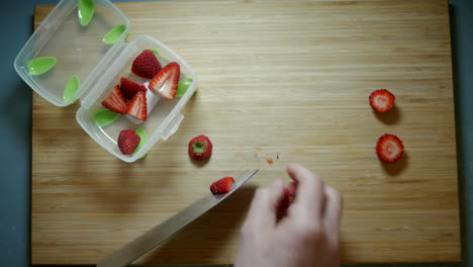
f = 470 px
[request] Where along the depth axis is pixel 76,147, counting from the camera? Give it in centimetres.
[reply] 51
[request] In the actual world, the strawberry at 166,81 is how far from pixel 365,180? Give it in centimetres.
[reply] 24
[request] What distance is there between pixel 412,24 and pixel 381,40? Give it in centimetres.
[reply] 4
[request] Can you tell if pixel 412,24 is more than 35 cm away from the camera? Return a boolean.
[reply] True
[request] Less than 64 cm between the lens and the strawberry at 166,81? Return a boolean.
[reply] True
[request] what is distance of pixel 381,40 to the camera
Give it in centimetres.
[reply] 50
